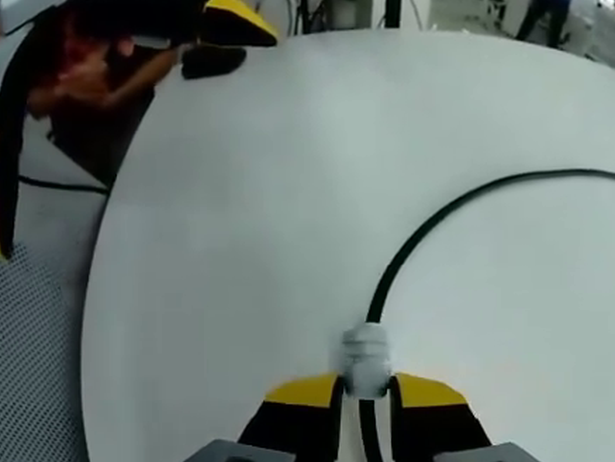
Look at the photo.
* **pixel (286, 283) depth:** 164 millimeters
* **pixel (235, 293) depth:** 164 millimeters
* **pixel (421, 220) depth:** 178 millimeters
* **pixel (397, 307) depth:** 148 millimeters
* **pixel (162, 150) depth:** 261 millimeters
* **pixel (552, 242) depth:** 154 millimeters
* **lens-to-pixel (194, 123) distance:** 281 millimeters
